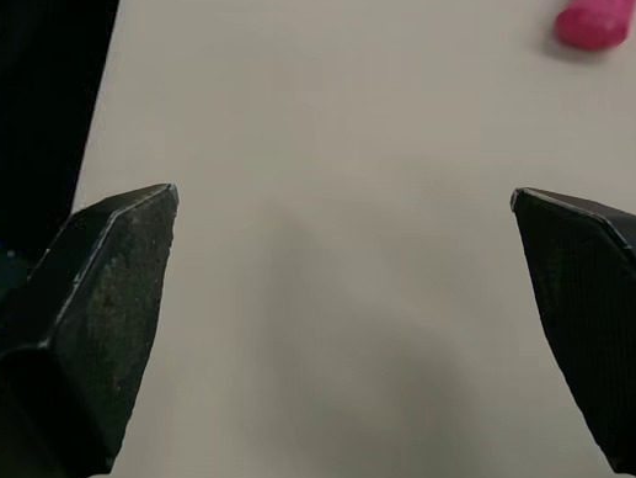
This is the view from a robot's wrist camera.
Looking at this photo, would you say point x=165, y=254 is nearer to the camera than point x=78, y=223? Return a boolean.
False
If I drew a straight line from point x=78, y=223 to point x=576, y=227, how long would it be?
About 0.08 metres
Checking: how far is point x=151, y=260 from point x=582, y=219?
About 0.07 metres
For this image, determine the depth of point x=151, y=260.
About 0.08 metres
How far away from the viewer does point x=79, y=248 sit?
About 0.06 metres
